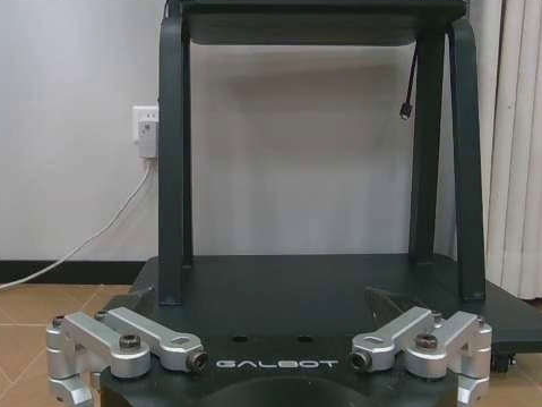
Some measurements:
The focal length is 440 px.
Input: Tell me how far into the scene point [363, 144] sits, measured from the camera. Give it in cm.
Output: 107
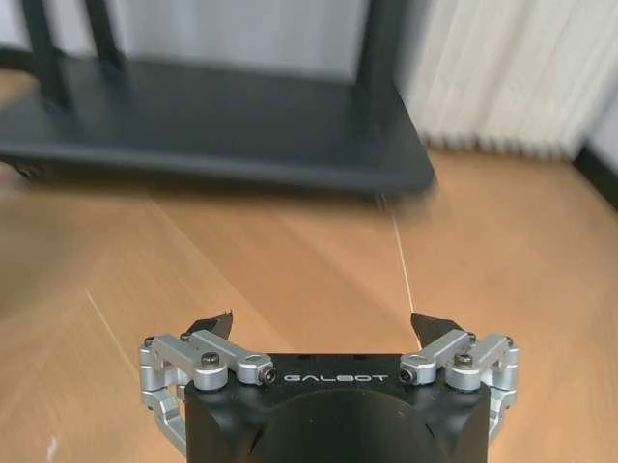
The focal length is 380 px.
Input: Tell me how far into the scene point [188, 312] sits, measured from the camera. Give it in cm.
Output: 45
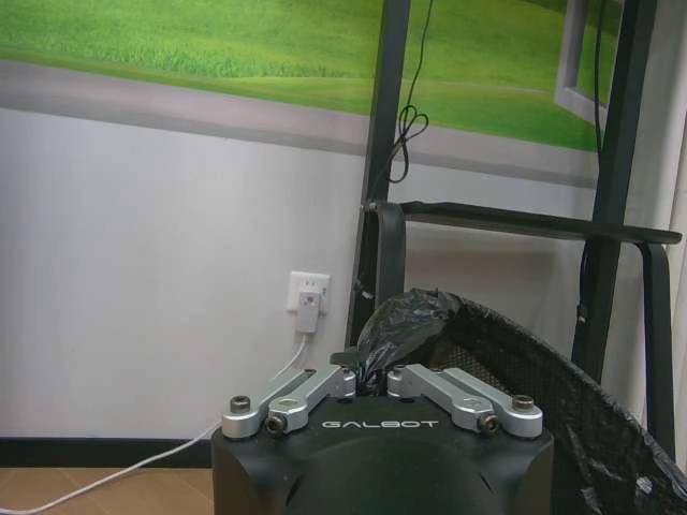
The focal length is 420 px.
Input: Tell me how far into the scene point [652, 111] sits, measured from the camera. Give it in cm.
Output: 92
